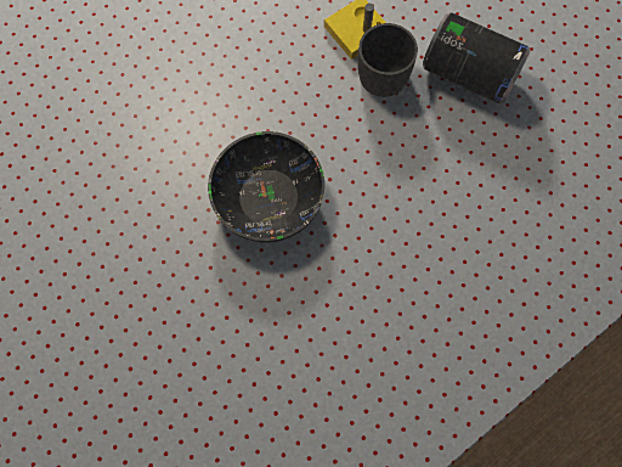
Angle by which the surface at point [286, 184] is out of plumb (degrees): 88
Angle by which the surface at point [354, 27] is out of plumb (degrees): 90
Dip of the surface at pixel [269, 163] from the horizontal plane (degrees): 34
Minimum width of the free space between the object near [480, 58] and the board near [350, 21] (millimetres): 59
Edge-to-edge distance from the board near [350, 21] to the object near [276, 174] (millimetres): 149
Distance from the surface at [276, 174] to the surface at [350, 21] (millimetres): 225
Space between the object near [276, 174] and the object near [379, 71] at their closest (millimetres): 116
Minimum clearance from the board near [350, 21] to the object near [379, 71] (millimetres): 9
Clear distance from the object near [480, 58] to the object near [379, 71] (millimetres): 10
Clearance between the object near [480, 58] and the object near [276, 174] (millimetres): 180
